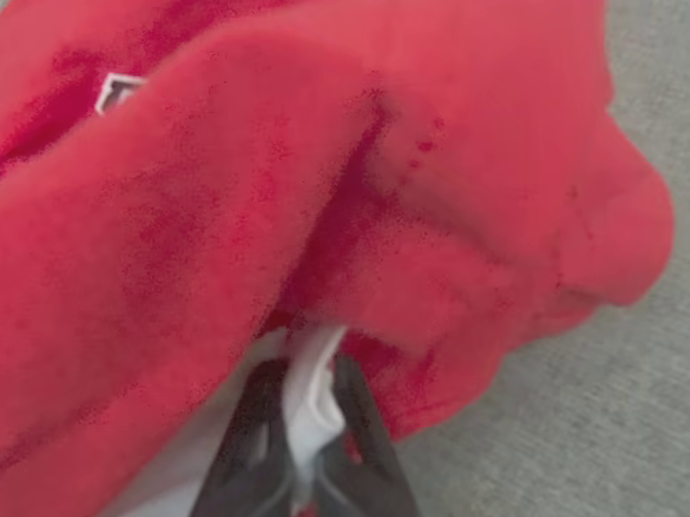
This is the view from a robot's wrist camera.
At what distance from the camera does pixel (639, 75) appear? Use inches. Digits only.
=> 6.1
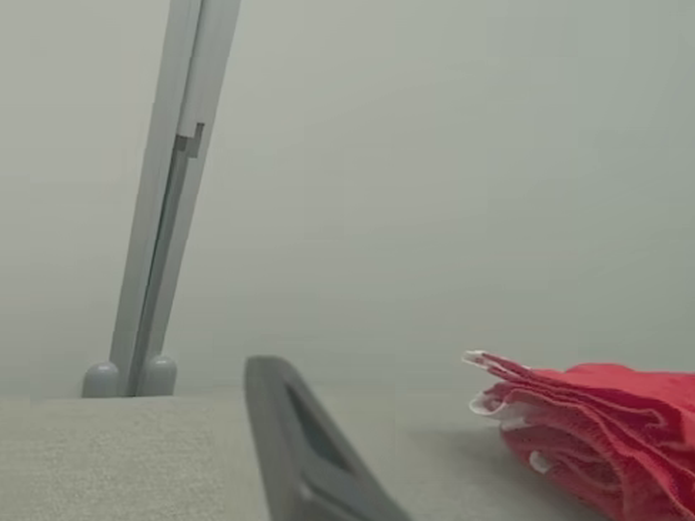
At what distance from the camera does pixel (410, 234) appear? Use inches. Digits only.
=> 35.2
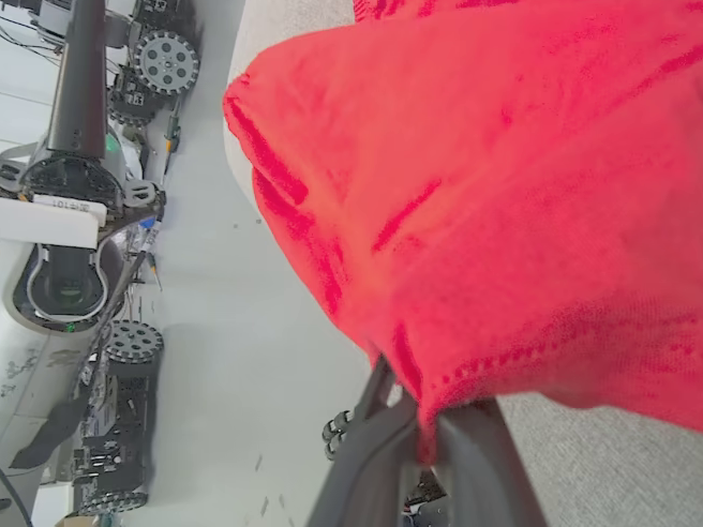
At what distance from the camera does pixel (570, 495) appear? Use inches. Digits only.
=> 7.3
